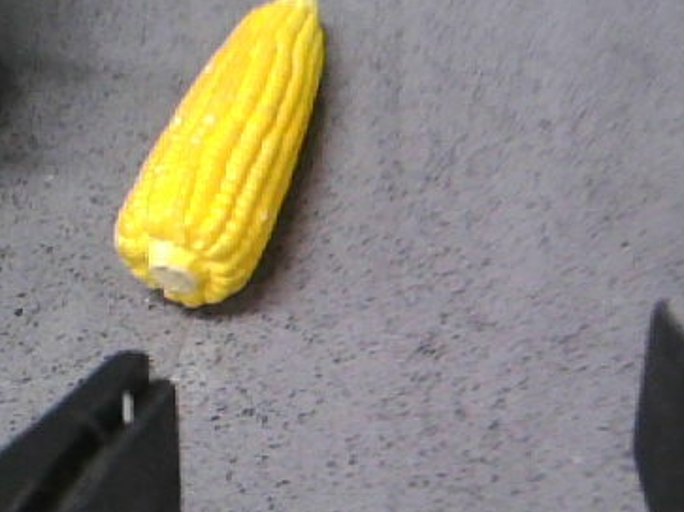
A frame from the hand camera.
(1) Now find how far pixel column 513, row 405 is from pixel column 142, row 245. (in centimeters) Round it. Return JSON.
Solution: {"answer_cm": 13}
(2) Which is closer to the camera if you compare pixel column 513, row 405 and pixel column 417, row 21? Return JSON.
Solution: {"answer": "pixel column 513, row 405"}
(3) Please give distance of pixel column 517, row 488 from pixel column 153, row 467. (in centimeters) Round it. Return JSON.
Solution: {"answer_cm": 20}
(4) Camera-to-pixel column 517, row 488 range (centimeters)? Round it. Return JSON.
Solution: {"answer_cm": 29}
